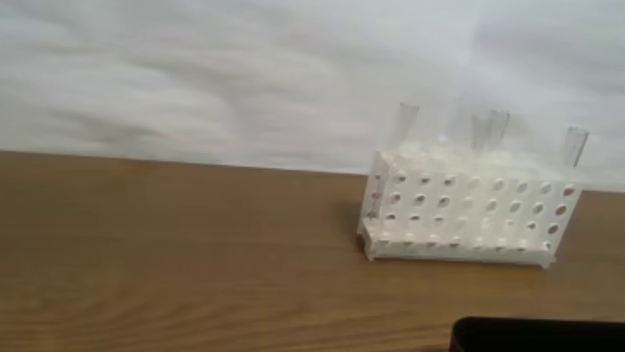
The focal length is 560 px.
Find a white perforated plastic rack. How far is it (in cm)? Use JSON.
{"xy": [464, 203], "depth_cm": 46.6}
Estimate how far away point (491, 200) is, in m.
0.467
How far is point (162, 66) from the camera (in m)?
0.572
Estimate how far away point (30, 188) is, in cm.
53.3
